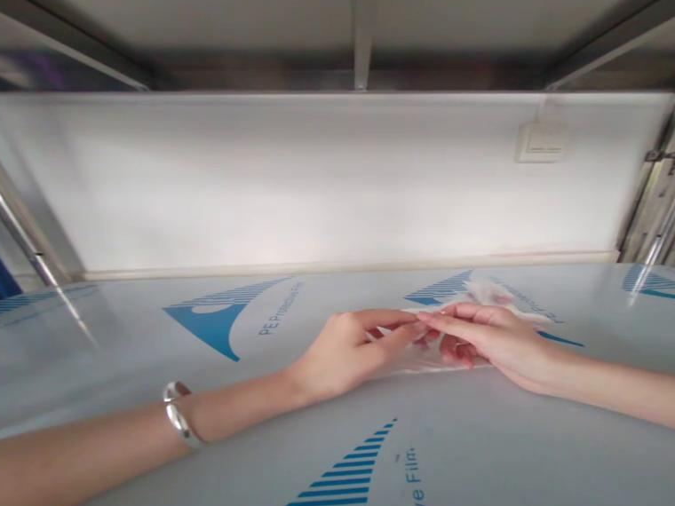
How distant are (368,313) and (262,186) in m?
0.483

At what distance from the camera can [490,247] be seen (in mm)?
596

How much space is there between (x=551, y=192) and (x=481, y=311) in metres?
0.524

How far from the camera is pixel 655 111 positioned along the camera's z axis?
504 mm

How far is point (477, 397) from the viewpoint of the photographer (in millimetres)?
191

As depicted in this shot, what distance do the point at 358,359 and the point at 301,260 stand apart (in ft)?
1.483

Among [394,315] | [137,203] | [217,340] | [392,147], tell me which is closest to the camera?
[394,315]

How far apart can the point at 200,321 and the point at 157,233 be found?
35.4 cm

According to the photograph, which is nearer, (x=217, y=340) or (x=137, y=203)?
(x=217, y=340)

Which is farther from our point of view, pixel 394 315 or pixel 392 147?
pixel 392 147

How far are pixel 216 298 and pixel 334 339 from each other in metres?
0.326

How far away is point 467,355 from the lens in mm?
234

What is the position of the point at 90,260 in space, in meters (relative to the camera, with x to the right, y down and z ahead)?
(-0.486, 0.025, 0.650)

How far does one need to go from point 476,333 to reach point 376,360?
0.082 meters

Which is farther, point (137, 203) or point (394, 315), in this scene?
point (137, 203)

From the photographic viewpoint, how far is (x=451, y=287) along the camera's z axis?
0.443 metres

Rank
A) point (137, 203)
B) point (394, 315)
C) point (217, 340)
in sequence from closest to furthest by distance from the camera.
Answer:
point (394, 315), point (217, 340), point (137, 203)

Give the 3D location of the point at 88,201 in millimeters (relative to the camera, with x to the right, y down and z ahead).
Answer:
(-463, -126, 632)

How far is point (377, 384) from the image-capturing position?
8.44 inches

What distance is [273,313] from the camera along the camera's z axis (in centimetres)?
39.3

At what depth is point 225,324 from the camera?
0.371m

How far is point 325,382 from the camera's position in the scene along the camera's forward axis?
19.0 cm

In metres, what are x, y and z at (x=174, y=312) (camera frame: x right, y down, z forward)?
(-0.223, 0.112, 0.425)
